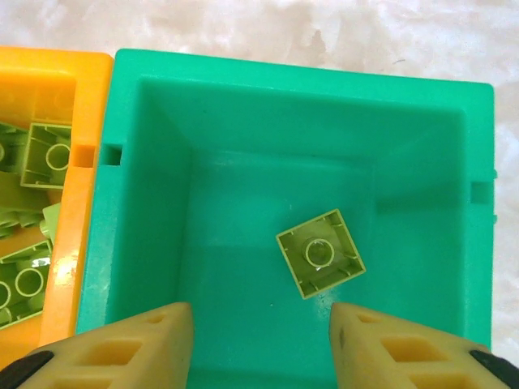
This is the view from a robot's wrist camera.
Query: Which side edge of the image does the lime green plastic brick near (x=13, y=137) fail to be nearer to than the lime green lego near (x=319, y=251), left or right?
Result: Right.
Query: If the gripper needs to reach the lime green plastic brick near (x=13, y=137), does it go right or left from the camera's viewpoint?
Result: Left.
